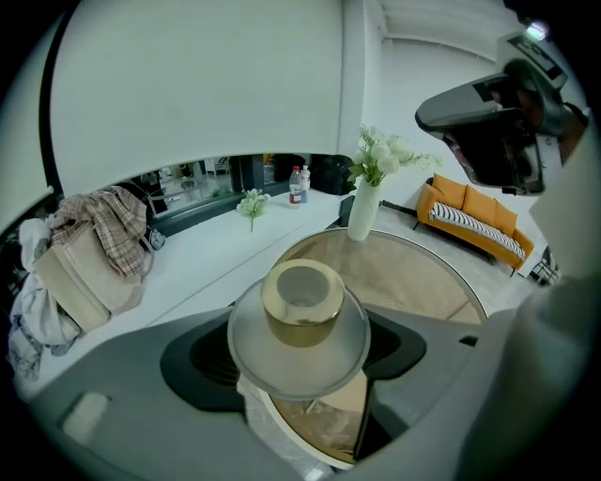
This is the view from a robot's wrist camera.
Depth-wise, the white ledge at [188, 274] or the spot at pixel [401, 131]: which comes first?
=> white ledge at [188, 274]
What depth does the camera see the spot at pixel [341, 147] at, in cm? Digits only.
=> 121.7
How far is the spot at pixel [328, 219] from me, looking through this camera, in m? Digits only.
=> 1.186
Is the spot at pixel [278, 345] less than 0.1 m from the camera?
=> Yes.
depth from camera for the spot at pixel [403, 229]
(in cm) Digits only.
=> 147.4
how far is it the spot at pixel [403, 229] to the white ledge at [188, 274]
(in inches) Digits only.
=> 77.0
